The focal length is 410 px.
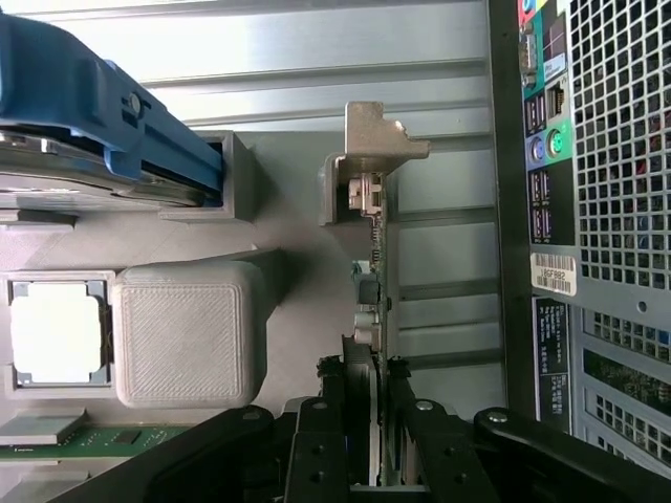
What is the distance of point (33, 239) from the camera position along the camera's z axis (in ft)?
0.707

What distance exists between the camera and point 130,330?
80mm

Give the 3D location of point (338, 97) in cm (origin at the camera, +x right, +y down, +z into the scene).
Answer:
(0.2, -8.5, 22.1)

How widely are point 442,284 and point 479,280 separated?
2.1cm

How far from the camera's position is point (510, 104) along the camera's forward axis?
204mm

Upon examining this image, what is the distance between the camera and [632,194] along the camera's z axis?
0.139 metres

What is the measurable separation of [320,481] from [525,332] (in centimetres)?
17.3

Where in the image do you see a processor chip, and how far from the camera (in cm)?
(58, 331), 20.2 cm

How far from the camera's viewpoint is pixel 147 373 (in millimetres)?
80

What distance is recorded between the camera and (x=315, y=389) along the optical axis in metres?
0.224

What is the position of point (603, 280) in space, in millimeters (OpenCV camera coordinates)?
(104, 9, 157)

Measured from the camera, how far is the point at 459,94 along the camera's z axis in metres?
0.222

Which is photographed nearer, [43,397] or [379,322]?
[379,322]

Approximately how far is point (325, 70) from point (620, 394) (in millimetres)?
211

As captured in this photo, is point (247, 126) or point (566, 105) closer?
point (566, 105)

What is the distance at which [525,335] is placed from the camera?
0.214 m

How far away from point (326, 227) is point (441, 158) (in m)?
0.073

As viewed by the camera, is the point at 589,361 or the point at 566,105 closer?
the point at 566,105

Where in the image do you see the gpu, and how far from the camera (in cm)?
[381,275], 15.2 cm
